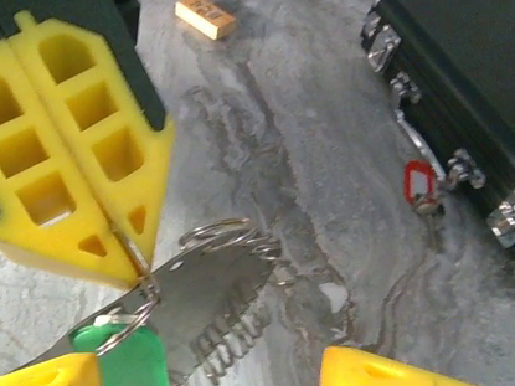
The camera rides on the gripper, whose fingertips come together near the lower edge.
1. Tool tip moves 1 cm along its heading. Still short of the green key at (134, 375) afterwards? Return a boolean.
True
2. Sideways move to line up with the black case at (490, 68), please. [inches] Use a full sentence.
With respect to the gripper tips, the lateral displacement of the black case at (490, 68) is 9.2 in to the right.
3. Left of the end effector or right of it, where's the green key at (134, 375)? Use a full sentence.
The green key at (134, 375) is positioned to the gripper's left.
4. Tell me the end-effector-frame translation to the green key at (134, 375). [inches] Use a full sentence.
In the end effector's frame, the offset from the fingertips to the green key at (134, 375) is 0.8 in to the left, 1.1 in down and 1.0 in forward.
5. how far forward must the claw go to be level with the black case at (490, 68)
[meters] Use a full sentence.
In the pointing direction, the distance still to close between the jaws and the black case at (490, 68) is 0.327 m.
